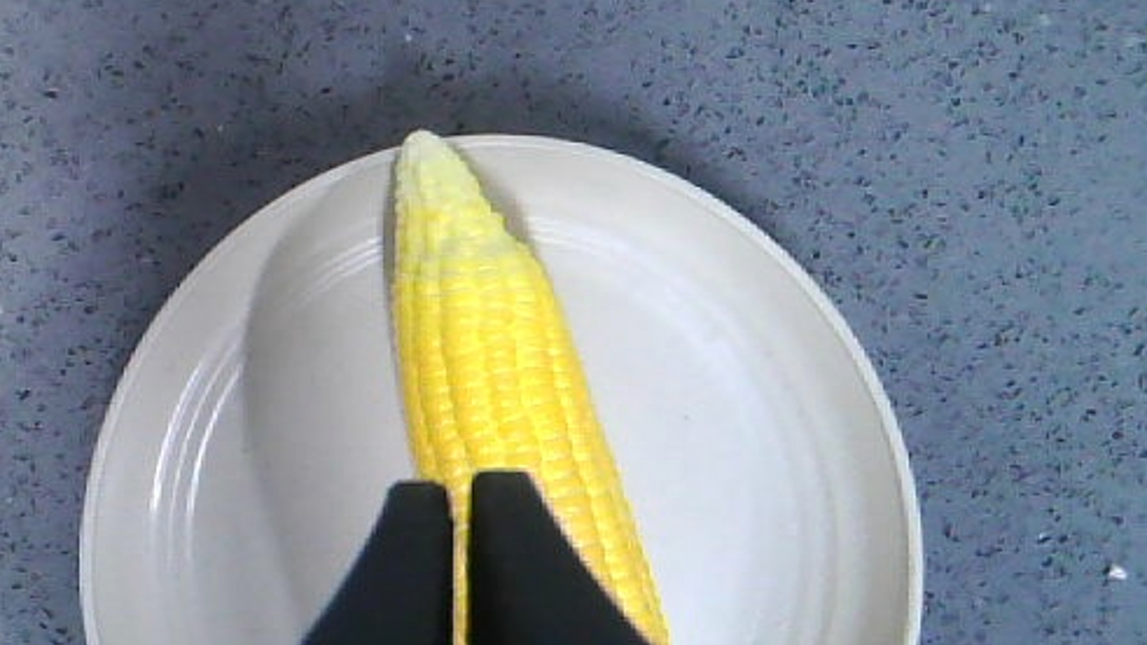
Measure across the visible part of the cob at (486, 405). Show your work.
True size ~ 4.1 cm
Edges: (408, 423), (584, 384)
Apparent size = sqrt((584 - 408)**2 + (423 - 384)**2) = 180 px
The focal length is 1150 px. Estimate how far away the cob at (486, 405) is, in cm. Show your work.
Depth = focal length * true size / apparent size = 1150 * 4.1 / 180 = 26.2 cm
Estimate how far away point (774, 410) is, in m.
0.288
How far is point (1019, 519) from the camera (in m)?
0.297
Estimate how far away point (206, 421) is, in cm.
28.9
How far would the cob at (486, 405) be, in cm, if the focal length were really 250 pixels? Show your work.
Depth = focal length * true size / apparent size = 250 * 4.1 / 180 = 5.7 cm
